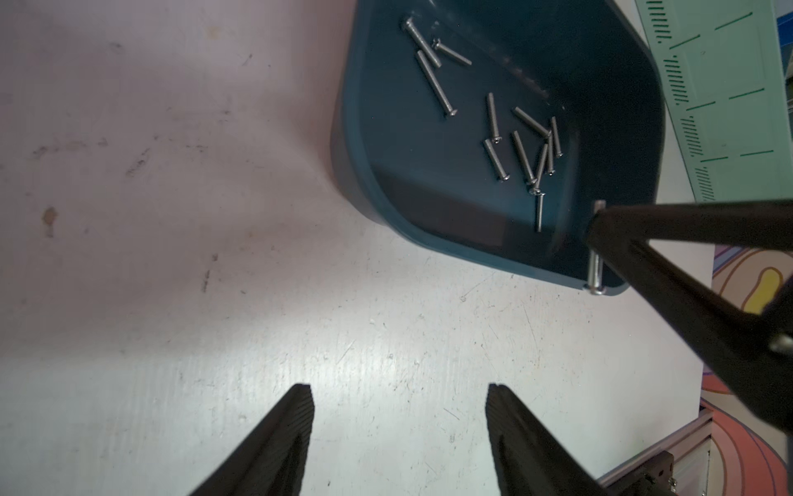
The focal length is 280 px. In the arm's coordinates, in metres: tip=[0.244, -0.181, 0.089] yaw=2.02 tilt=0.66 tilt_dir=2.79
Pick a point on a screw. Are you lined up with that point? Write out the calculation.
Screw: at (450, 109)
Spot straight below the gripper: (332, 332)
Offset right in the image: about 0.079 m
Offset up in the image: about 0.133 m
Image right, in the arm's axes = (cos(yaw), sin(yaw)) = (cos(2.02), sin(2.02)) = (-0.434, 0.901)
Image up, in the arm's axes = (-sin(yaw), cos(yaw)) = (-0.901, -0.434)
Move = offset right * image right + offset up * image up = 0.079 * (-0.434, 0.901) + 0.133 * (-0.901, -0.434) = (-0.154, 0.013) m
Target = tip + move = (0.244, -0.181) + (-0.154, 0.013) = (0.090, -0.168) m
Distance to move = sqrt((-0.154)^2 + 0.013^2) = 0.155 m
Lined up (within 0.02 m)? 0.155 >= 0.02, so no
